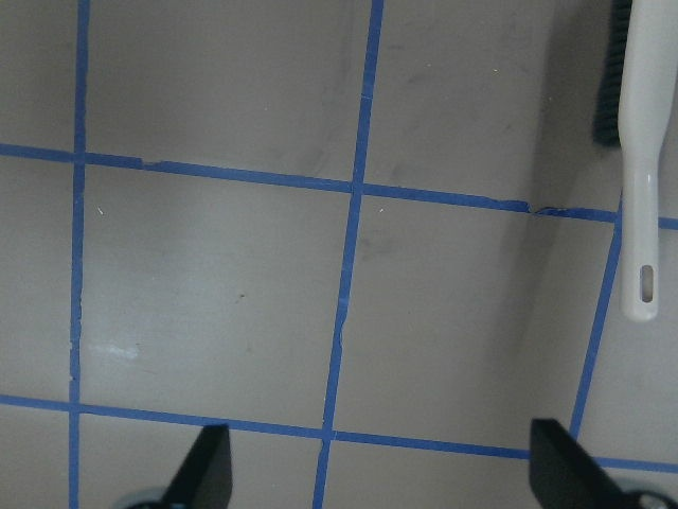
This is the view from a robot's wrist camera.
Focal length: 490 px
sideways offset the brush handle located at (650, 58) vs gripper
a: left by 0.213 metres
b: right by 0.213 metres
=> b
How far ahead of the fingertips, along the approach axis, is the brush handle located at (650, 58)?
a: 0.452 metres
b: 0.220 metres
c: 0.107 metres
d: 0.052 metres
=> b
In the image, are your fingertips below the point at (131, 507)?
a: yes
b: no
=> b
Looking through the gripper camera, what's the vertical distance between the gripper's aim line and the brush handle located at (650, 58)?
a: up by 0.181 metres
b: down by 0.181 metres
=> a
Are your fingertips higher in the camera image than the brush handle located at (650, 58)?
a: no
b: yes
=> a
